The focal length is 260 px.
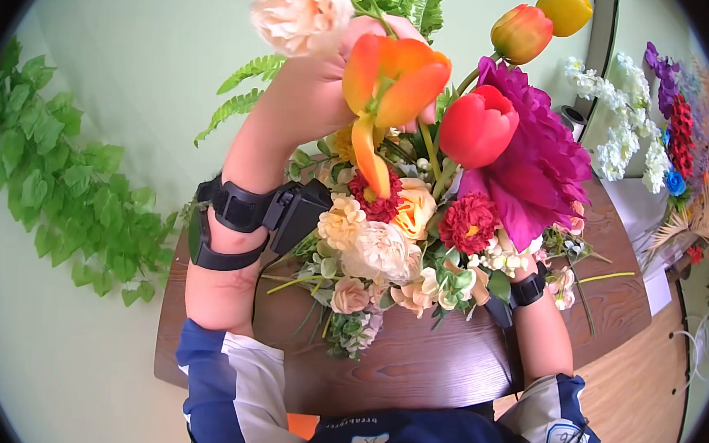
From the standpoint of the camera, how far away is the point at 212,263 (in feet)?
0.588

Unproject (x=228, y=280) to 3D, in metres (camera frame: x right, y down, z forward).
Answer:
(-0.110, 0.051, 0.201)

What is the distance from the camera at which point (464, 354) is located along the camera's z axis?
1.106 ft

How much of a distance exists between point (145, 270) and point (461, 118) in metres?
0.883

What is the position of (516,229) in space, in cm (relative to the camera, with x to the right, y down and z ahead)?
(11.3, 0.5, 15.3)

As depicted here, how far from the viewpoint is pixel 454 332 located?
0.359 metres

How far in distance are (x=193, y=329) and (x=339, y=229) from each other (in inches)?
7.44

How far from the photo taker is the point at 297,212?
0.187 m

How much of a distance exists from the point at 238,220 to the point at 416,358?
33.4 centimetres

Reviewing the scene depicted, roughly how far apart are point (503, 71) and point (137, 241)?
0.837 m

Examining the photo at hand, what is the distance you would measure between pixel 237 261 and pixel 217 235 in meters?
0.028

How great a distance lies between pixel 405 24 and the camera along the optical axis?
100 mm

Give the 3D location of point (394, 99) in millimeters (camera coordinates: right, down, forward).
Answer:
(16, -50, 96)

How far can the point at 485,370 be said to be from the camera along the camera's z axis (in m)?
0.317

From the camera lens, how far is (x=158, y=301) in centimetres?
58.1

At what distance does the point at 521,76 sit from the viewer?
0.147 metres

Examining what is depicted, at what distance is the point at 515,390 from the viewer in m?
0.281
